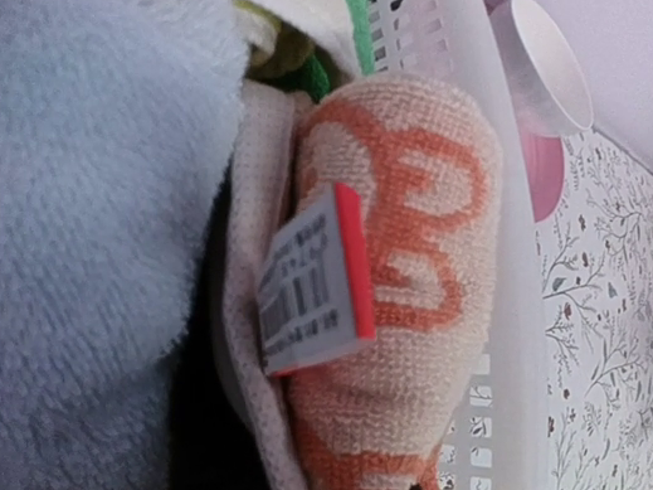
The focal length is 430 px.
How far does the camera sit from the point at [373, 406]? No need to be exact. Answer: About 6 centimetres from the camera.
If you measured from the camera, how much farther would the point at [628, 231] be than the point at [586, 372]? No need to be exact. Answer: The point at [628, 231] is farther by 14 centimetres.
Range to the point at [652, 301]? No need to be exact. Answer: Estimated at 51 centimetres.
Find which of the point at [323, 432] and the point at [493, 447] lies farther from the camera. Answer: The point at [493, 447] is further.
